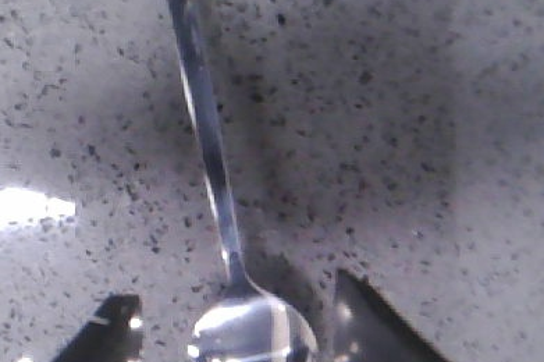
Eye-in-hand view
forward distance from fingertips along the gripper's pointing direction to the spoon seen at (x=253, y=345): 6.3 cm.
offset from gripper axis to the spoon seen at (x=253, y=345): 0.3 cm right, 4.6 cm down.
